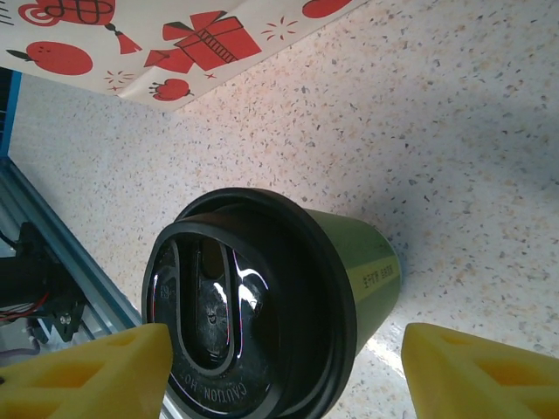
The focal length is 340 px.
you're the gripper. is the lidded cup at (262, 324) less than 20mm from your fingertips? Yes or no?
yes

